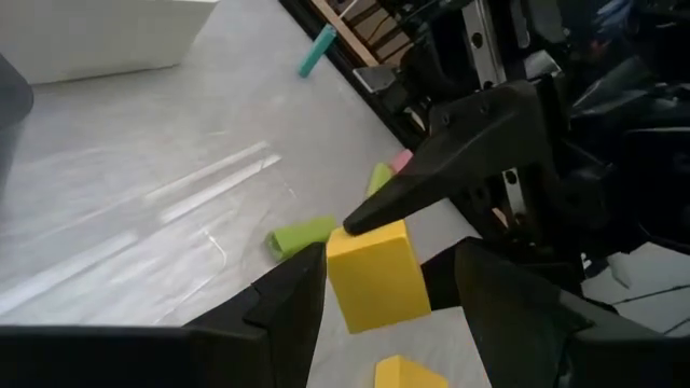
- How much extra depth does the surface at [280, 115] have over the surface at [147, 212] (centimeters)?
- 16.4 cm.
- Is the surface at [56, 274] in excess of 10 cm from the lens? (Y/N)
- Y.
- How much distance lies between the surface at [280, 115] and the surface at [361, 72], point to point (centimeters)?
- 23.7 cm.
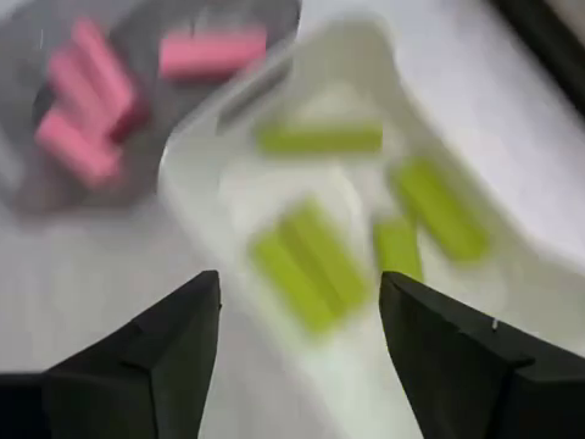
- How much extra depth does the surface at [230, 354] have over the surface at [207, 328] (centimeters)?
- 18.5 cm.
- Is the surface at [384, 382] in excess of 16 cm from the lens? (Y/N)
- Y.
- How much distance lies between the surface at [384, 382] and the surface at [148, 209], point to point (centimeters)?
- 20.0 cm.
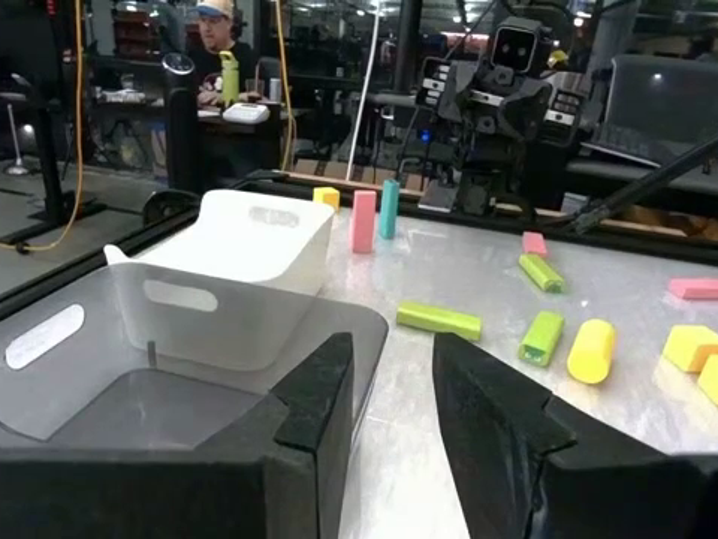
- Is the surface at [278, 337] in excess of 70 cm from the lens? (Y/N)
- N.
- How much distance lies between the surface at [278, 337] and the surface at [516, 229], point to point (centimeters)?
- 47.5 cm.
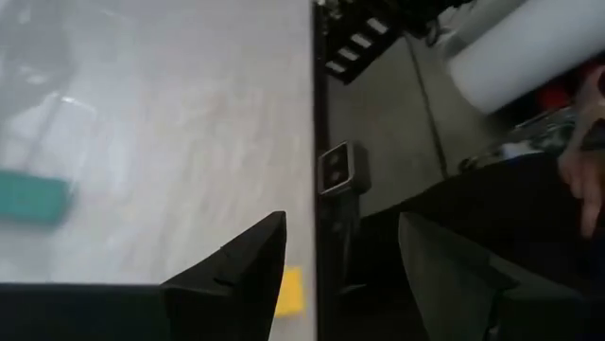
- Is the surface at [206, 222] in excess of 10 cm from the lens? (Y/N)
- Y.
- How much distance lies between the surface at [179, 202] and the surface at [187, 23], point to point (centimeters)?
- 19.2 cm.
